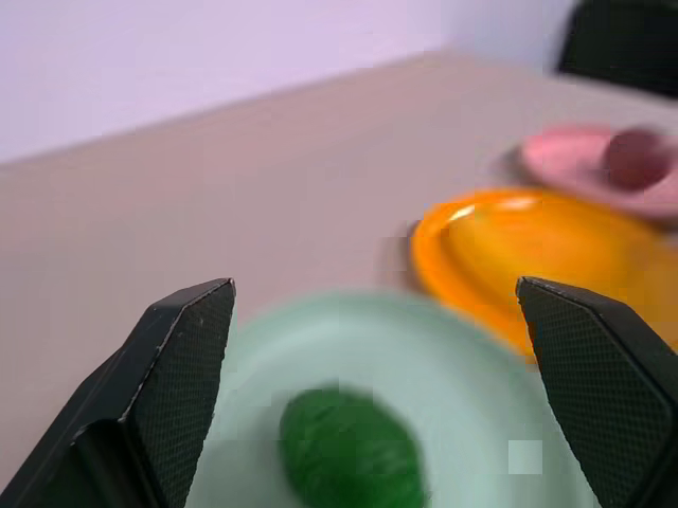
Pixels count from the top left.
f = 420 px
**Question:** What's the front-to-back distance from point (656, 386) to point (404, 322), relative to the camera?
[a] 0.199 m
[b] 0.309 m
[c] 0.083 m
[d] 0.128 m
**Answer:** [a] 0.199 m

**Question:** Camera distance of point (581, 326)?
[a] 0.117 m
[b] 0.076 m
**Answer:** [b] 0.076 m

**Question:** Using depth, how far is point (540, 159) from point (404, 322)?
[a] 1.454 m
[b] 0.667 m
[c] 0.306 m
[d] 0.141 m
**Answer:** [c] 0.306 m

